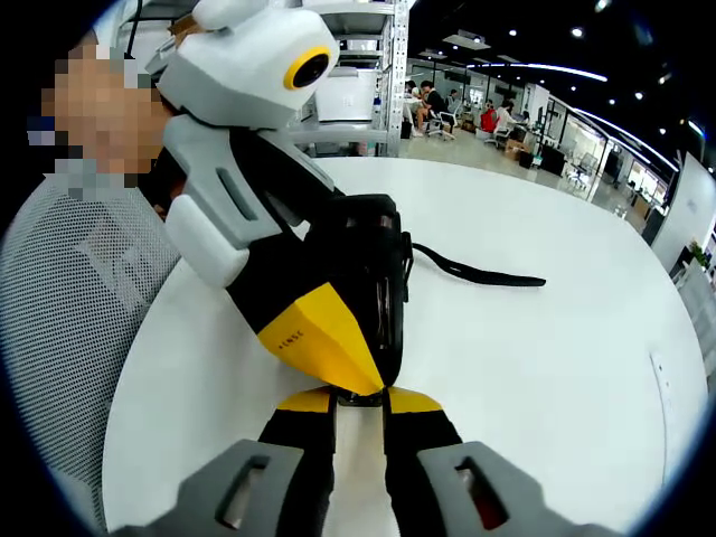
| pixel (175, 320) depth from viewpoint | 6 in |
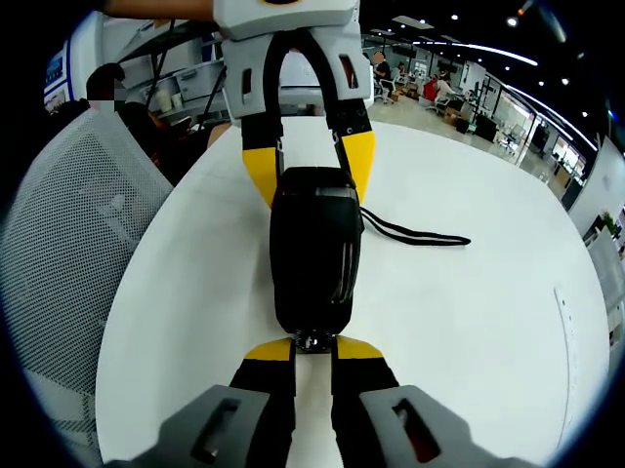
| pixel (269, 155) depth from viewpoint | 5 in |
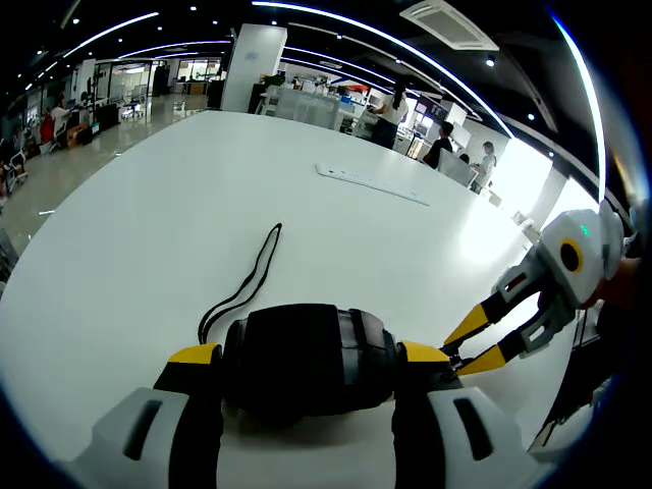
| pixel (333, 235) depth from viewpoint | 10 in |
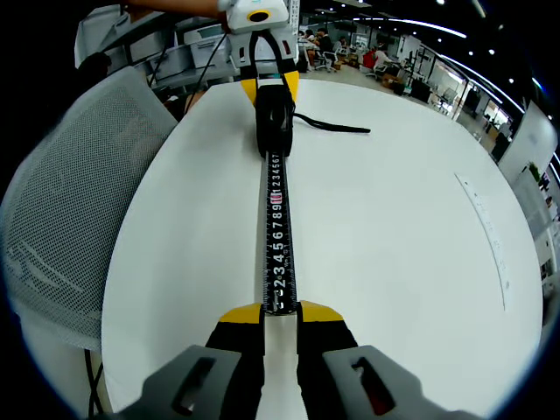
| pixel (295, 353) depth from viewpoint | 5 in |
